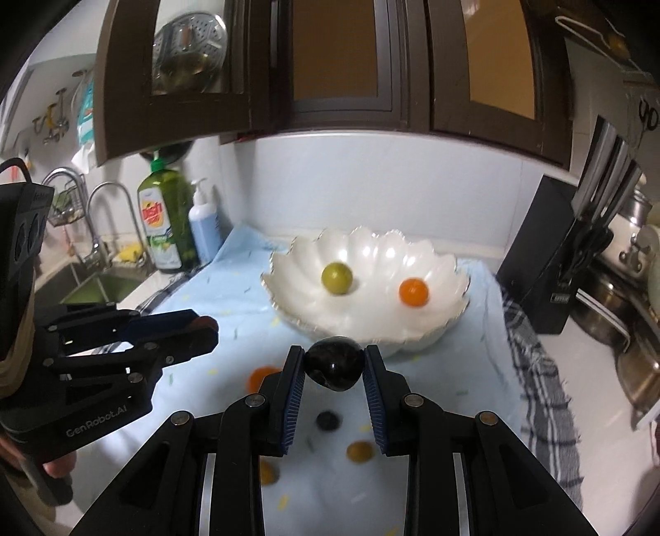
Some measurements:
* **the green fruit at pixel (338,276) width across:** 4.6 centimeters.
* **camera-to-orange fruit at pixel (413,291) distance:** 34.9 centimeters.
